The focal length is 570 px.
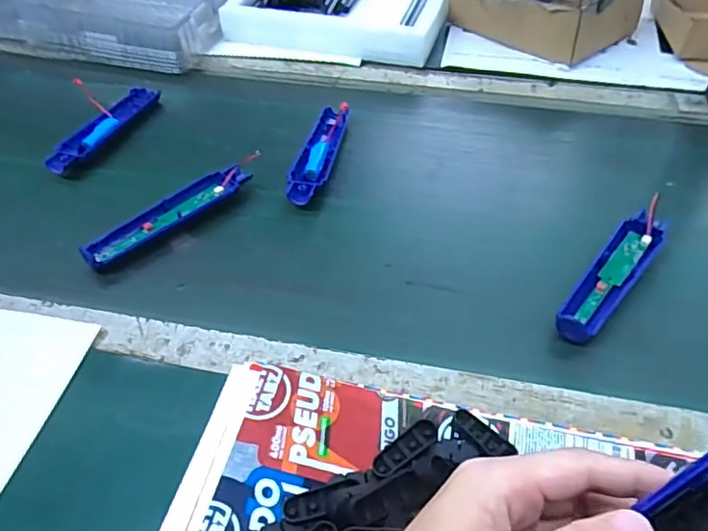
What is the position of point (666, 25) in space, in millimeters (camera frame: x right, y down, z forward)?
(431, -331, 785)

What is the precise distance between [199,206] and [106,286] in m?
0.112

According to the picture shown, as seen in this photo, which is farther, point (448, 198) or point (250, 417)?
point (448, 198)

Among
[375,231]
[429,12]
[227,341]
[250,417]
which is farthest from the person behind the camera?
[429,12]

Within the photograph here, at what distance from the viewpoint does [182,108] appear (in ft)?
2.325

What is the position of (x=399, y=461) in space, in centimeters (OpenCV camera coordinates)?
(2.8, 12.1, 35.2)

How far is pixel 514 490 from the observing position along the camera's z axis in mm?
220

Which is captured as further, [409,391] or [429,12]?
[429,12]

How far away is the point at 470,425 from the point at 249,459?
0.147 metres

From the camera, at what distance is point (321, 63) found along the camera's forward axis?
2.465 feet

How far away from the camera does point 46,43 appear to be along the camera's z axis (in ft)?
2.604

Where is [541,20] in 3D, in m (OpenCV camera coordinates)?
(0.238, -0.312, 0.724)

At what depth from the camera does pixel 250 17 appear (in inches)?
31.46

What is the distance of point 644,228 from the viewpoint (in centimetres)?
51.9

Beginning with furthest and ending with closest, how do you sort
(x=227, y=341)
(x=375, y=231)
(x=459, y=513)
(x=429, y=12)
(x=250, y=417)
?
(x=429, y=12) → (x=375, y=231) → (x=227, y=341) → (x=250, y=417) → (x=459, y=513)

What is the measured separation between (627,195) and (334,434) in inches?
15.62

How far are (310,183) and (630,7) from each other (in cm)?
52.9

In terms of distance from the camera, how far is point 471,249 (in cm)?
52.5

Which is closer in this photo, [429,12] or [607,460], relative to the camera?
[607,460]

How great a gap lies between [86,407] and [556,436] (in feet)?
1.078

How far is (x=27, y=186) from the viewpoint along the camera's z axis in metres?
0.649

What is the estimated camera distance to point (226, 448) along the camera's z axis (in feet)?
1.228

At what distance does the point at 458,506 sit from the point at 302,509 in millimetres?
144
